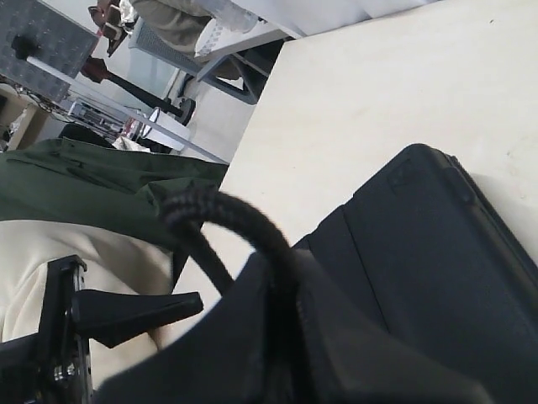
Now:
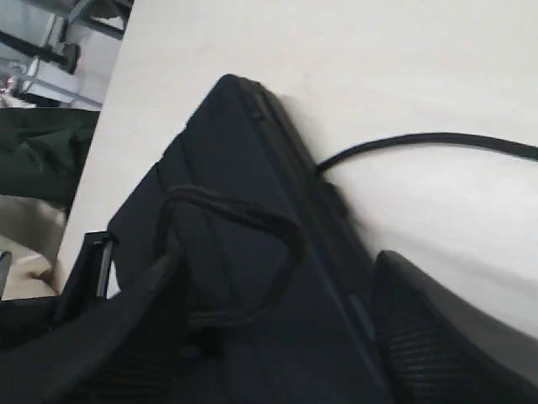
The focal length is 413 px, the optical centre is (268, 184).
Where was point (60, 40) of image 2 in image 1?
[179, 95]
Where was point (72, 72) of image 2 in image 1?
[185, 124]
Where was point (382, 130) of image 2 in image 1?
out of view
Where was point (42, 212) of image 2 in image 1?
[150, 255]
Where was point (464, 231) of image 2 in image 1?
out of view
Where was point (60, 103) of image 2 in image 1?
[171, 150]
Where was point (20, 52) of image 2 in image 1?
[143, 102]
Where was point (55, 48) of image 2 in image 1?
[174, 101]
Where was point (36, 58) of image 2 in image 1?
[157, 109]
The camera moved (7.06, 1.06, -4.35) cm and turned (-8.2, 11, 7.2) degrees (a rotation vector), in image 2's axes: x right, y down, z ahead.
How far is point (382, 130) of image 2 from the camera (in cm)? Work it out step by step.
Same point in image 1: out of view, so can't triangulate
Estimated depth: about 29.4 cm
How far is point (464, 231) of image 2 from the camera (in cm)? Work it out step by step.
Same point in image 1: out of view, so can't triangulate
Estimated depth: about 24.5 cm
